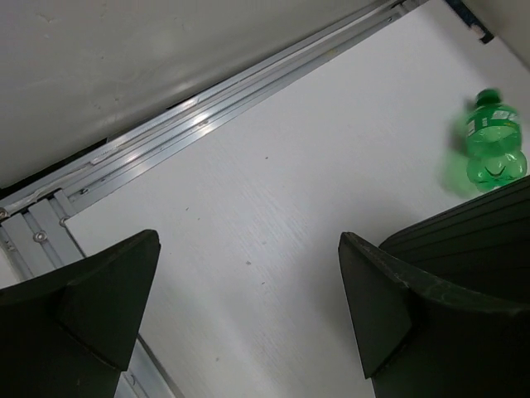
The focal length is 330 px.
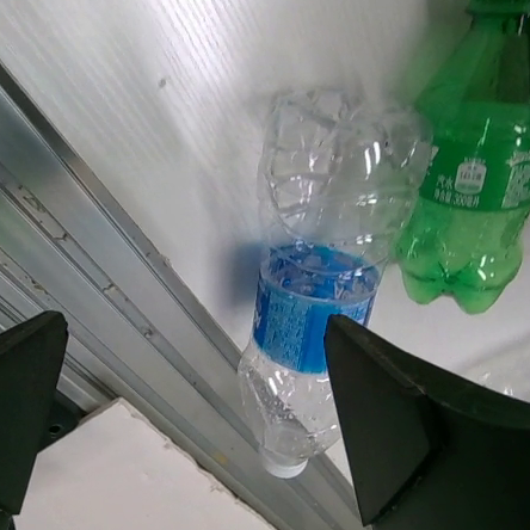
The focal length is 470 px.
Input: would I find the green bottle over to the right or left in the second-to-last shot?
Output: right
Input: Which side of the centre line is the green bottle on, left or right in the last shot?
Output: right
